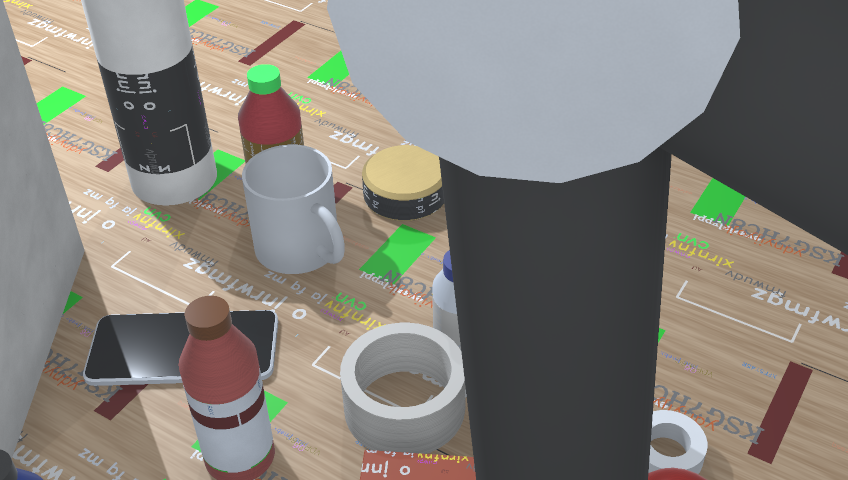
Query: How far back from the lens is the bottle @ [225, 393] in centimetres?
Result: 71.1 cm.
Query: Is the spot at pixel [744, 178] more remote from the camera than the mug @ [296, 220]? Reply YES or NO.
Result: NO.
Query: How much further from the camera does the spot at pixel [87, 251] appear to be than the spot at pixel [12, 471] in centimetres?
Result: 33.9 cm.
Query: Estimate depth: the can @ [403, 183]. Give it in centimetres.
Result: 99.2 cm.
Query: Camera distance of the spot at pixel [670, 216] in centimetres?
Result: 100.3 cm.
